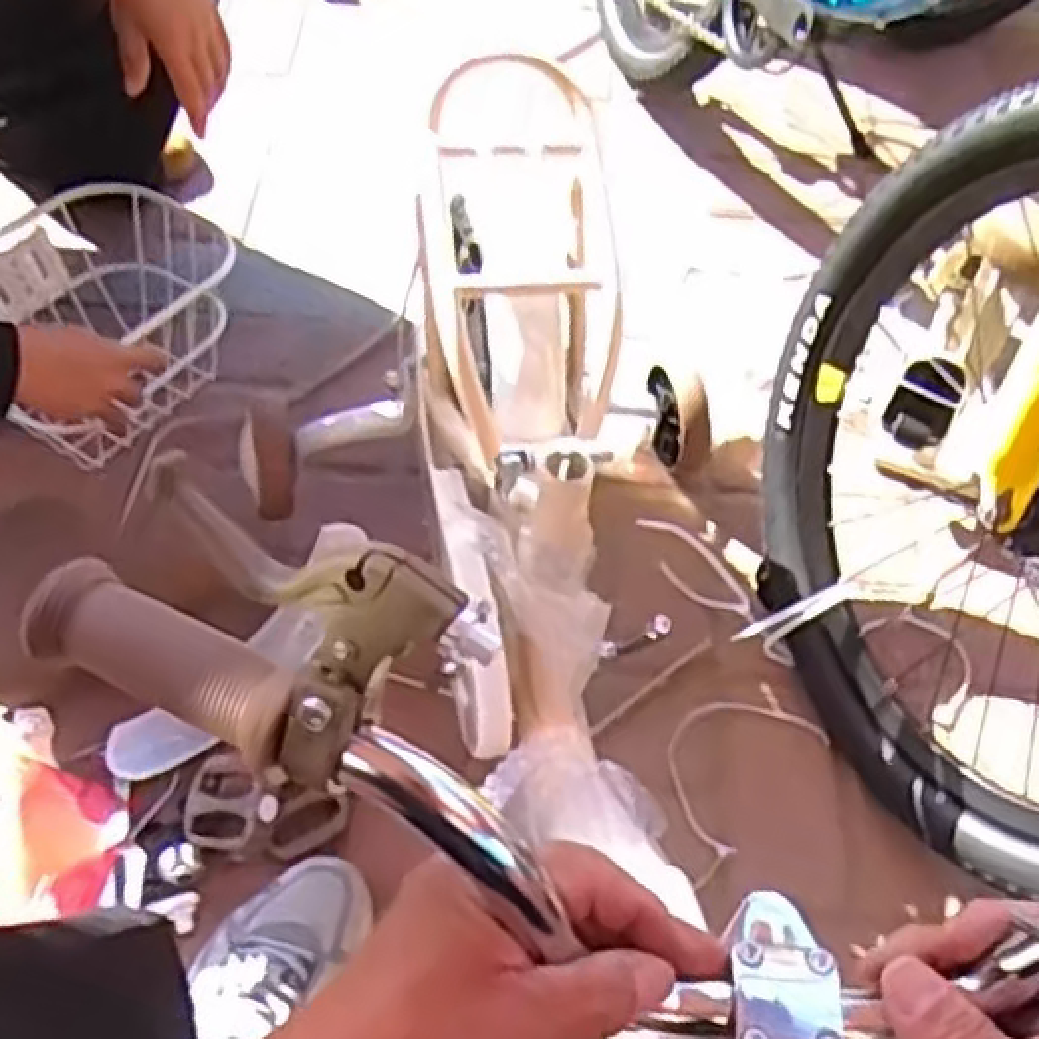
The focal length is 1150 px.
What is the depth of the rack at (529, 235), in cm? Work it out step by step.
Opposite edges: (505, 50), (534, 448)
Actual span ~ 27.7 cm
Span in pixels = sqrt((534 - 505)**2 + (448 - 50)**2) = 399 px
Depth = focal length * actual span / span in pixels = 1150 * 27.7 / 399 = 79.8 cm
